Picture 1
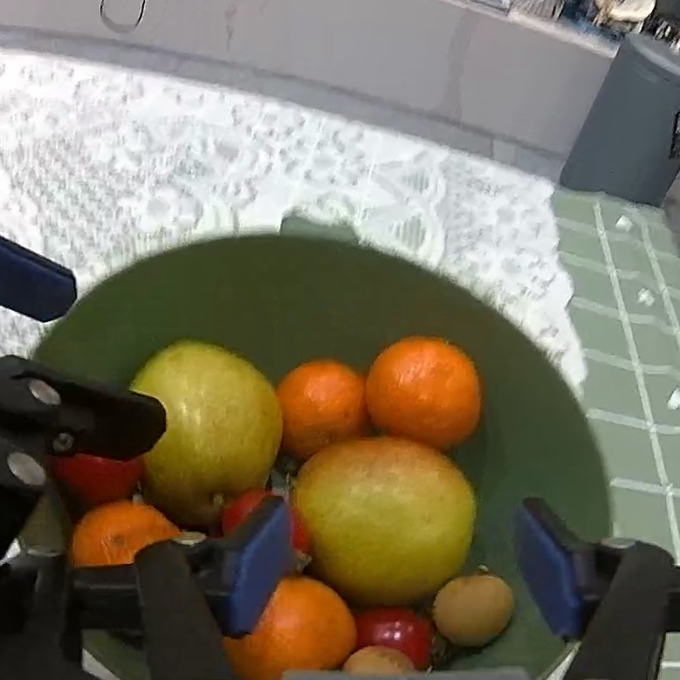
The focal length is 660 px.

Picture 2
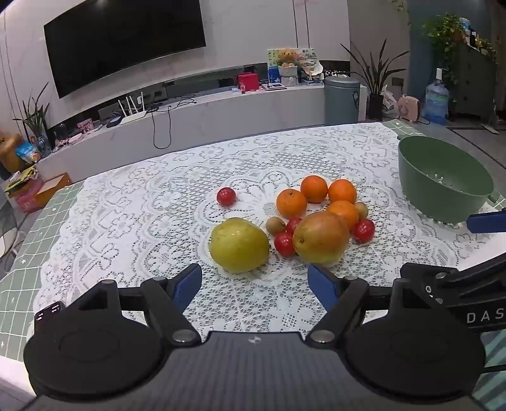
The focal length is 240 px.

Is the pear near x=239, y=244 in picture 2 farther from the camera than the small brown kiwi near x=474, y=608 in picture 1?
Yes.
